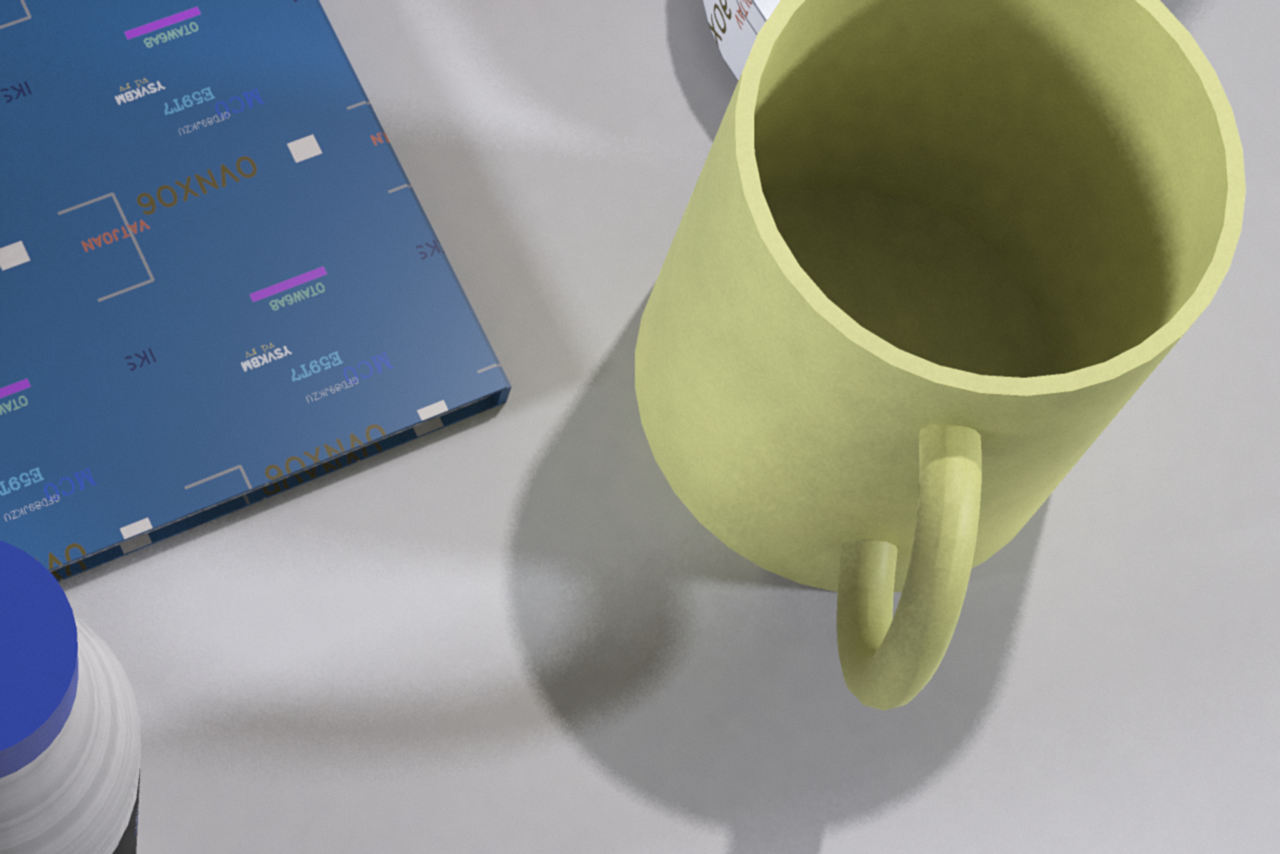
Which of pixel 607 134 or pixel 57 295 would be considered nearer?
pixel 57 295

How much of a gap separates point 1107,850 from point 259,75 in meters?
0.21

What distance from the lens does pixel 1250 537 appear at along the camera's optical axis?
0.60 m

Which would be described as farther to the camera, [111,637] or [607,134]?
[607,134]

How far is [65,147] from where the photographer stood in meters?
0.58

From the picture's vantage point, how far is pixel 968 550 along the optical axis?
0.49 meters

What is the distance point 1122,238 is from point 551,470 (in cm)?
11.3

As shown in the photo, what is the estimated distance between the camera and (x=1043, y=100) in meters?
0.56

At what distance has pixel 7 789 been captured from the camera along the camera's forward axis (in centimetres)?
41.1

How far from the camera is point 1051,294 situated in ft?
1.95

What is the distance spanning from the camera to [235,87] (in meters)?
0.59

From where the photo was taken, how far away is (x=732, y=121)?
500 millimetres

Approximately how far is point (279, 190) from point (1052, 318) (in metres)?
0.15

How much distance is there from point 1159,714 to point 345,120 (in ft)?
0.62

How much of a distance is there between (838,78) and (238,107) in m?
0.12

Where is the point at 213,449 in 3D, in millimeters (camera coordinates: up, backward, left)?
(-4, -560, 77)

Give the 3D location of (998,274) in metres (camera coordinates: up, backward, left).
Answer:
(0.030, -0.605, -0.070)

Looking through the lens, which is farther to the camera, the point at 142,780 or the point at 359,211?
the point at 359,211

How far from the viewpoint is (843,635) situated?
0.55 metres

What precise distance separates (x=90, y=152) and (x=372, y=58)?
0.06 meters

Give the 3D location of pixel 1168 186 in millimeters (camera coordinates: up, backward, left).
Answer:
(41, -535, -91)
